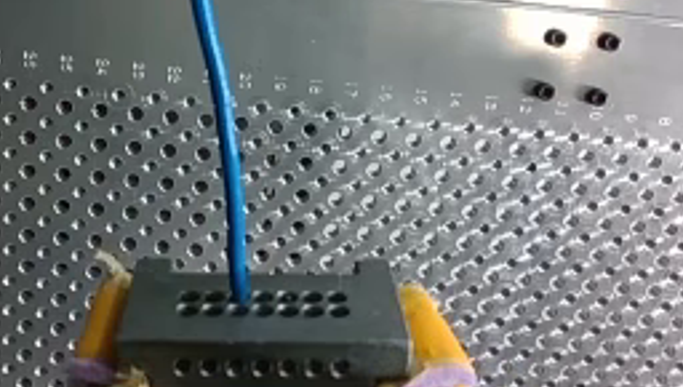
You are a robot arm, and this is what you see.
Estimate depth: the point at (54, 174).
45.0 centimetres.

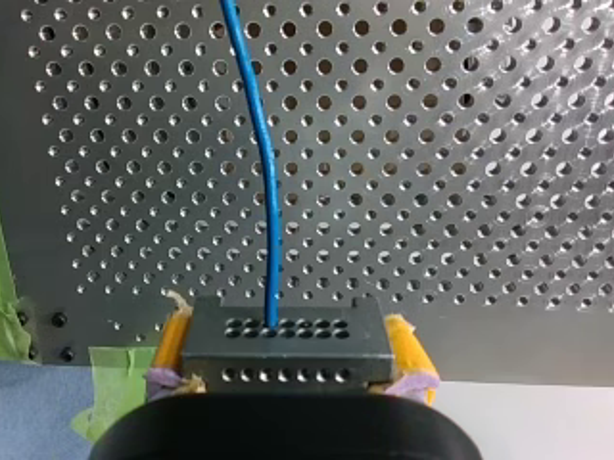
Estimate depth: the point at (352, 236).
37.4 centimetres.

